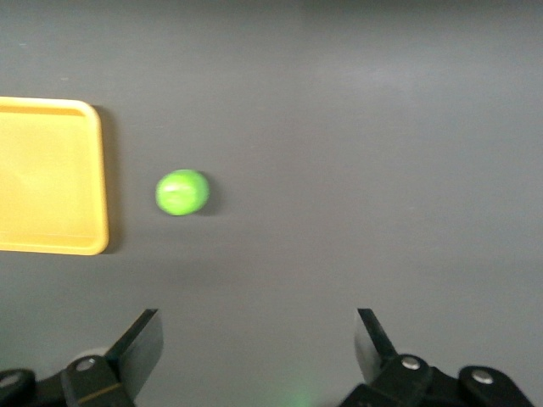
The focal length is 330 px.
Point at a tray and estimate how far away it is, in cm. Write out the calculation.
Pixel: (53, 212)
Opposite edges: (54, 100), (54, 252)
Apparent size = 252 - 100 = 152 px
Actual size ≈ 26.3 cm
Depth = focal length * actual size / apparent size = 330 * 26.3 / 152 = 57.1 cm
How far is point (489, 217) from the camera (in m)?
0.563
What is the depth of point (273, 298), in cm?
61.3
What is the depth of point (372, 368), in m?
0.121
